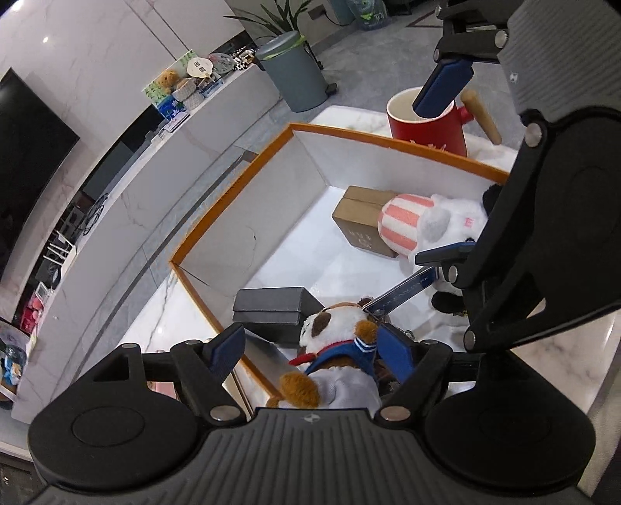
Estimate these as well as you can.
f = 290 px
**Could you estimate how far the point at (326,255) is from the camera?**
I'd say 0.320m.

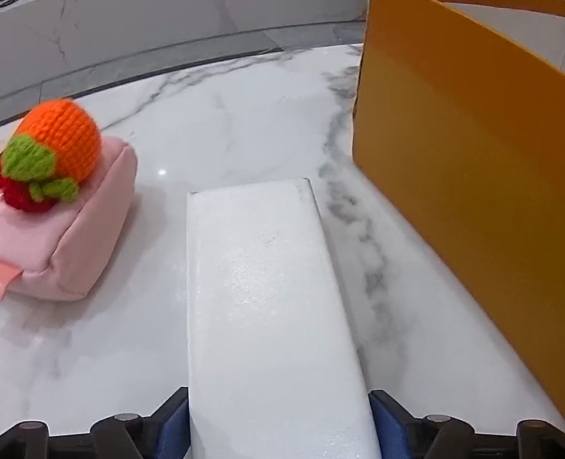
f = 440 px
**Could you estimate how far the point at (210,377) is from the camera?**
I'd say 0.124m.

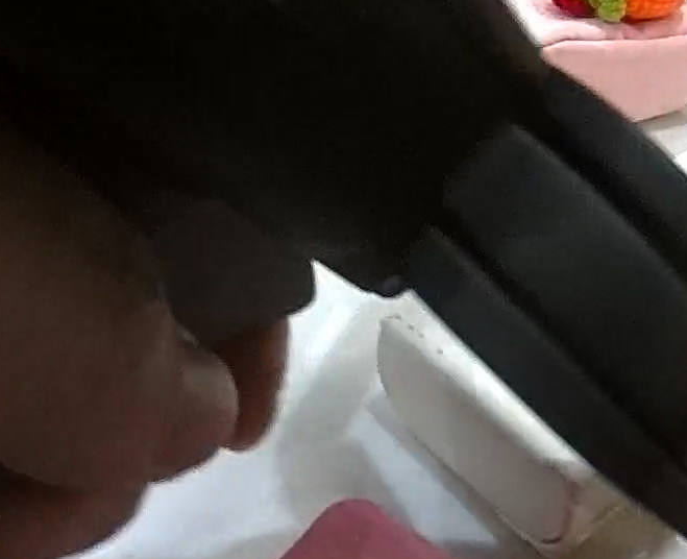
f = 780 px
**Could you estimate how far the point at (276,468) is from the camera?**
I'd say 0.172m.

